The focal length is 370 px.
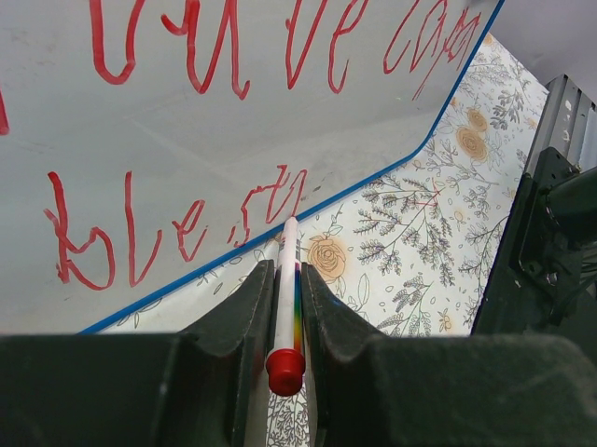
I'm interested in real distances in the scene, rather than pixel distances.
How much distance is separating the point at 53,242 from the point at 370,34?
0.143 m

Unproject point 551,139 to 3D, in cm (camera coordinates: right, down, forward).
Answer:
(31.1, -10.5, 43.1)

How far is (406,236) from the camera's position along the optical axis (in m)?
0.265

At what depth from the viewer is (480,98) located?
15.61 inches

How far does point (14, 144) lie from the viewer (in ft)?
0.285

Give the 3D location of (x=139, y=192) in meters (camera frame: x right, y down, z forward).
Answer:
(-0.052, -0.012, 0.124)

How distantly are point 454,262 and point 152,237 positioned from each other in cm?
22.3

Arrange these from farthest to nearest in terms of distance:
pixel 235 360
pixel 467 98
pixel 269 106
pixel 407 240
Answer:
1. pixel 467 98
2. pixel 407 240
3. pixel 269 106
4. pixel 235 360

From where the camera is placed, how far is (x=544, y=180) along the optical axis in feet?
1.220

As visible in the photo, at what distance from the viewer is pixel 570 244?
333 millimetres

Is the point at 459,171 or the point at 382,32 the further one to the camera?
the point at 459,171

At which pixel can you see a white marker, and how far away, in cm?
(287,299), 11.6 cm

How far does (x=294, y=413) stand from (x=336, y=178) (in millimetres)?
133

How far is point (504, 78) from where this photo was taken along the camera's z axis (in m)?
0.443

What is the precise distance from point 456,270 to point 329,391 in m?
0.249

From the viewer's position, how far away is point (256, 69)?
0.403 ft

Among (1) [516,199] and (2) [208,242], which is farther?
(1) [516,199]

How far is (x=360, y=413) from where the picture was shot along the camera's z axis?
0.149 feet
